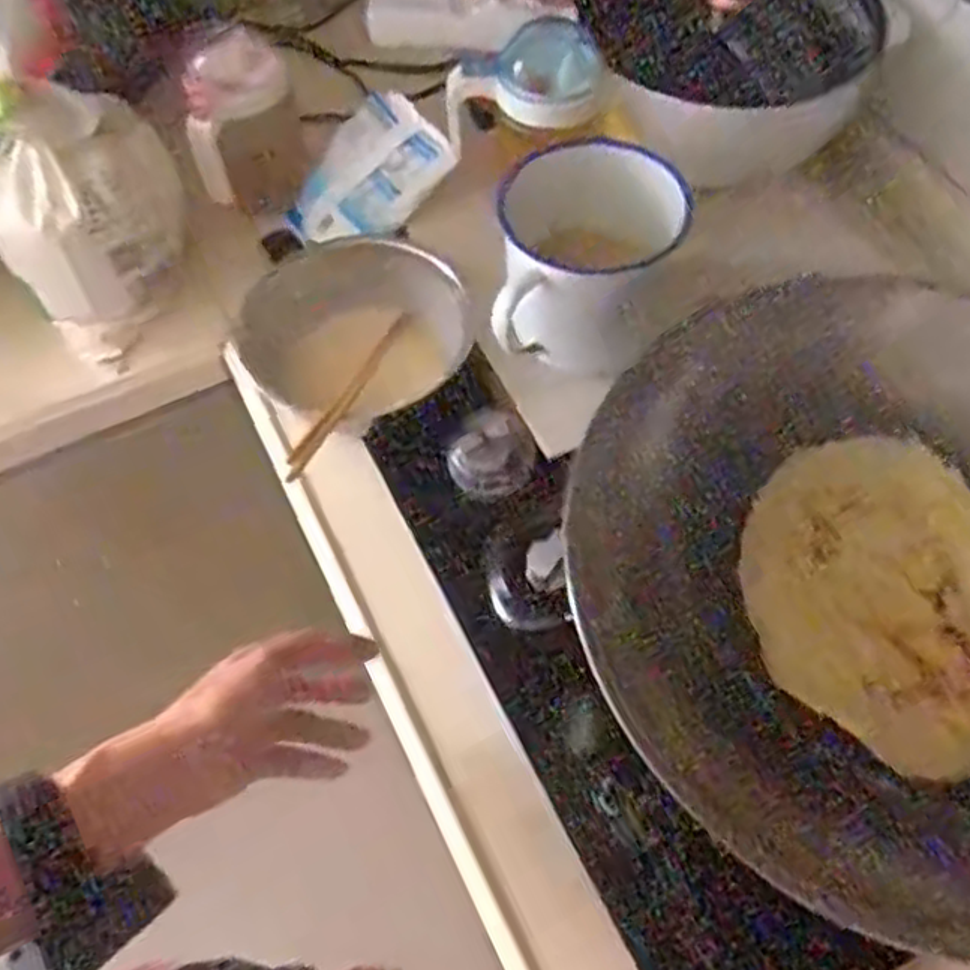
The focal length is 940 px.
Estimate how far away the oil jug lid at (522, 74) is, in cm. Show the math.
Edges: (453, 73), (606, 73)
Physical span ≈ 10.9 cm
Apparent span = 606 − 453 = 153 px
Distance from the camera = focal length × physical span / apparent span = 940 × 10.9 / 153 = 67.0 cm
